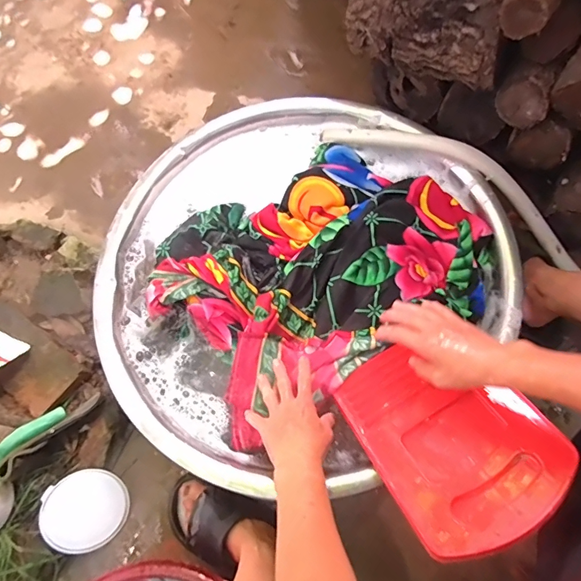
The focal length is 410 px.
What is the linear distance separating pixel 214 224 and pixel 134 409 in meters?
0.310

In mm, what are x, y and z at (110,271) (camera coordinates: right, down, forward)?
(-284, -30, 666)

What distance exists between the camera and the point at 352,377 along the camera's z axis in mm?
567

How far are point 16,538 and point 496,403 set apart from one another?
2.398ft

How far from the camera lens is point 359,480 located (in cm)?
52.8

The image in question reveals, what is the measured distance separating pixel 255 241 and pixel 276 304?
121 millimetres

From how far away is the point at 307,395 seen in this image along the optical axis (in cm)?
54.6

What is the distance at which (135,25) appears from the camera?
1.068 metres

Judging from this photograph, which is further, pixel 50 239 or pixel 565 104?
pixel 50 239

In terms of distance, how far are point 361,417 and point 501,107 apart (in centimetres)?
56.2

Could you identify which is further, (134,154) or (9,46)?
(9,46)

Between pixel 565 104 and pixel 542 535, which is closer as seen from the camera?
pixel 542 535

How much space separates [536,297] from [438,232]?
20.9 cm

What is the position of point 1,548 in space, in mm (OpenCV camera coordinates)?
(-430, 385, 629)

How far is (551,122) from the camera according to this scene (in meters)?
0.671

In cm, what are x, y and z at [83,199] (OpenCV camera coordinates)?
(-45.4, -20.0, 93.1)

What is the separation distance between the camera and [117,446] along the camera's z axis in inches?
28.39

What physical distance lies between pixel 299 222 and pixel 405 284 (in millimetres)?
196

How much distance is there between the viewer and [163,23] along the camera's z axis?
1.069 metres

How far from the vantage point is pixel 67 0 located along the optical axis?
1107mm

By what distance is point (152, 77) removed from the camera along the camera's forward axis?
102.8 centimetres

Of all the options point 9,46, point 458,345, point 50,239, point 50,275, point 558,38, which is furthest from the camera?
point 9,46

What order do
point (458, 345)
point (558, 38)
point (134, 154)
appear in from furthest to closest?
1. point (134, 154)
2. point (558, 38)
3. point (458, 345)
